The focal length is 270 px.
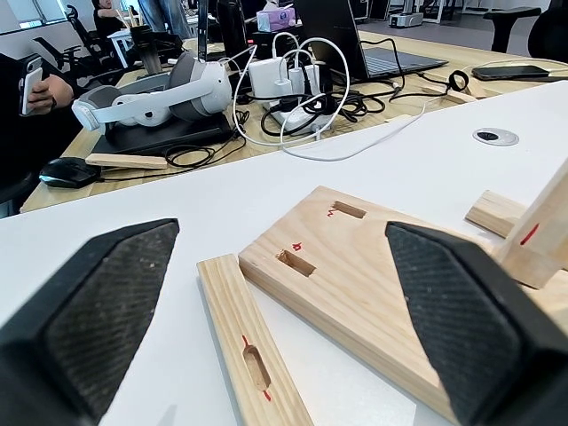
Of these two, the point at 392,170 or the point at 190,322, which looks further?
the point at 392,170

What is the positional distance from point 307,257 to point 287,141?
0.297 m

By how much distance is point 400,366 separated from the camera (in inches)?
6.52

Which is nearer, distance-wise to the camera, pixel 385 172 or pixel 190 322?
pixel 190 322

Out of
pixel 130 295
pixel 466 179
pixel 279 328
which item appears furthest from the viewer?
pixel 466 179

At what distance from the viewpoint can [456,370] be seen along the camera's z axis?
60 mm

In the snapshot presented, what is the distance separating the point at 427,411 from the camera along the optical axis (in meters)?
0.163

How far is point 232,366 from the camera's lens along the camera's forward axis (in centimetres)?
18.1

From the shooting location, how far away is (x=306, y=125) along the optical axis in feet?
1.618

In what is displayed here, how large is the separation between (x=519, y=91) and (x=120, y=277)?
2.477 ft

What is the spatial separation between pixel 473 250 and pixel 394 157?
0.374 m

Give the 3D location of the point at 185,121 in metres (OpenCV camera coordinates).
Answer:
(-0.199, -0.202, 0.555)

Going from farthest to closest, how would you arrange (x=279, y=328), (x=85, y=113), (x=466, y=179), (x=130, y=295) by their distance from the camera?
(x=85, y=113)
(x=466, y=179)
(x=279, y=328)
(x=130, y=295)

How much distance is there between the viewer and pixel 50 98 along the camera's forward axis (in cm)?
77.0

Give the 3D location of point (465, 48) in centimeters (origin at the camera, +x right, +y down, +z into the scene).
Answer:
(59.2, -55.1, 86.6)

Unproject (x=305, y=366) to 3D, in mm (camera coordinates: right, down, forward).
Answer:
(17, 103, 189)

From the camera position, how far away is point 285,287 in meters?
0.220

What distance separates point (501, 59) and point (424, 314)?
998 millimetres

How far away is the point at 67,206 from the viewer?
0.388 meters

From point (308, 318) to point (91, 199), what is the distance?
0.368 meters

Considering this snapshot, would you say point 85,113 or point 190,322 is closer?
point 190,322

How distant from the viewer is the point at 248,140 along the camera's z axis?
1.684 ft

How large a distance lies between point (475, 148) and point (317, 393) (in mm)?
407
